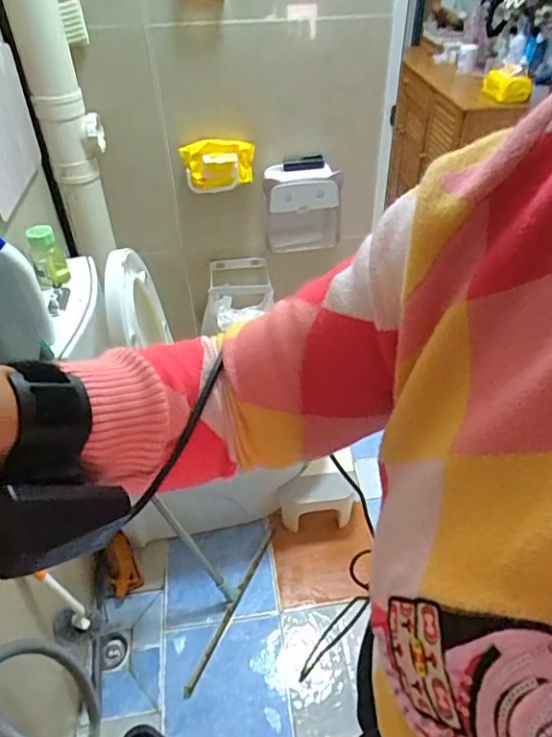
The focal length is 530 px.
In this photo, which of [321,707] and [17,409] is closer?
[17,409]

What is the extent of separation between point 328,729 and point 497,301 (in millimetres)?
1248

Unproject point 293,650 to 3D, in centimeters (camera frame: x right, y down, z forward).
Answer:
(4.2, 67.4, 128.6)

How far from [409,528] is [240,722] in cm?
116.6

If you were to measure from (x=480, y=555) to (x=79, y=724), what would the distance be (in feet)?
4.142

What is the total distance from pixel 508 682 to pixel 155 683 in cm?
127.1

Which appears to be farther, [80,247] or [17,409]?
[80,247]

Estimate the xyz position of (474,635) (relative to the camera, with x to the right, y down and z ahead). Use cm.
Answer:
(7.8, 10.4, 20.9)

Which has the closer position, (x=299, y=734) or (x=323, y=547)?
(x=299, y=734)

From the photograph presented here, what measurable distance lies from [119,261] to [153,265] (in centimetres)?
48.5

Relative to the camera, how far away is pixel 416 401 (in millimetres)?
258

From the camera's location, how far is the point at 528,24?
185.6 centimetres

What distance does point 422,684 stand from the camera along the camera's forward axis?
0.232 m

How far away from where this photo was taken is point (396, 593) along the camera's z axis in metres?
0.252

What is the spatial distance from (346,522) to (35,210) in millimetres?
1092

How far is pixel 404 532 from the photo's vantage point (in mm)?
261

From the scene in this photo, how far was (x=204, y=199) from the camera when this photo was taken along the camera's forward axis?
1.466 meters

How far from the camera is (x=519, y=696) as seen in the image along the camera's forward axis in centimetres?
19.6

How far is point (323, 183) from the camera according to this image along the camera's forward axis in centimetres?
139.2

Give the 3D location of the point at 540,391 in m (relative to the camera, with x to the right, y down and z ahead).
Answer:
(0.101, 0.009, 0.203)

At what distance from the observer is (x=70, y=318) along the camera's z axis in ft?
3.621

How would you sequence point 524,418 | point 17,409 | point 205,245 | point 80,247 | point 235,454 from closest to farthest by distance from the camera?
1. point 524,418
2. point 17,409
3. point 235,454
4. point 80,247
5. point 205,245

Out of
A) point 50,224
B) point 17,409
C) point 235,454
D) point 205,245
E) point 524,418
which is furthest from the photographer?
point 205,245
